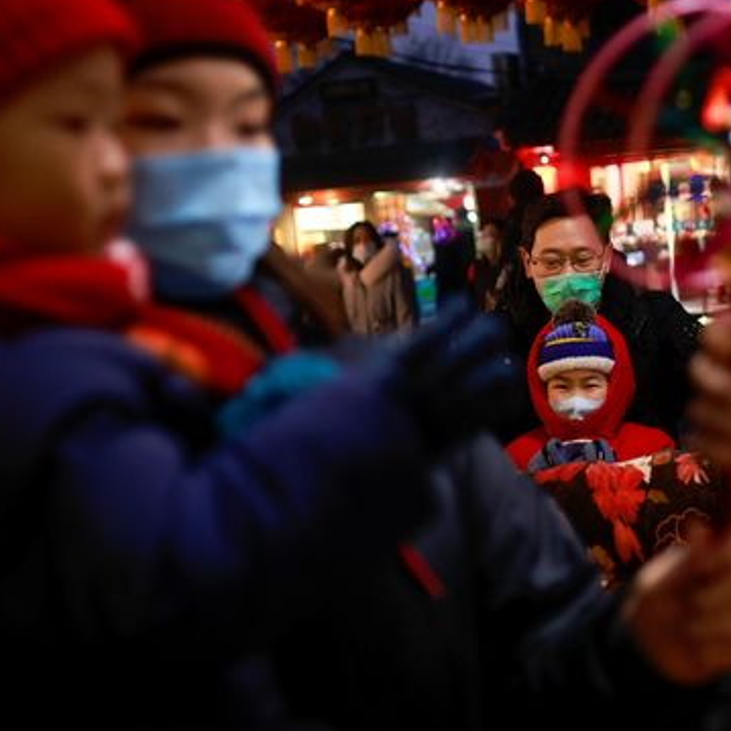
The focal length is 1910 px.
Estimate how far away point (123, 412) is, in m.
1.040
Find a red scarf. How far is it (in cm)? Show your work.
Pixel: (212, 341)
Edge pixels: (129, 336), (296, 345)
Size in pixels = √((296 - 129)² + (345 - 336)²) = 167 px
Actual size ≈ 10.1 cm
Depth = focal length × actual size / size in pixels = 1910 × 10.1 / 167 = 115.5 cm
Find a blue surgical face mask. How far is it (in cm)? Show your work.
Pixel: (204, 218)
Edge pixels: (153, 282), (261, 149)
Size in pixels = √((261 - 153)² + (282 - 149)²) = 171 px
Actual size ≈ 10.7 cm
Depth = focal length × actual size / size in pixels = 1910 × 10.7 / 171 = 119.5 cm
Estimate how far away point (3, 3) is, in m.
1.065
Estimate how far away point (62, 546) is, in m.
0.998
